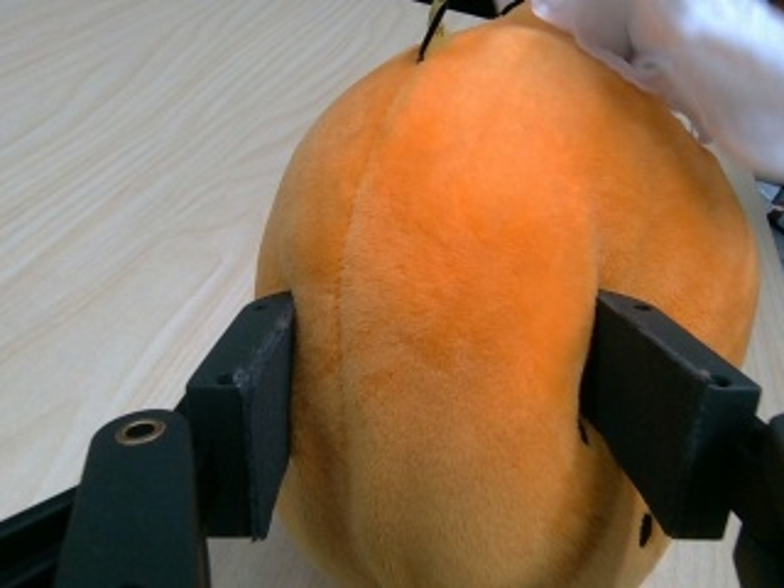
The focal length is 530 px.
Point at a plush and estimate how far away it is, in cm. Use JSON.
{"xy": [503, 187], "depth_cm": 8.3}
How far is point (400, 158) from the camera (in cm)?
8.5
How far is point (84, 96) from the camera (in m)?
0.273
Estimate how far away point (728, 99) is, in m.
0.088
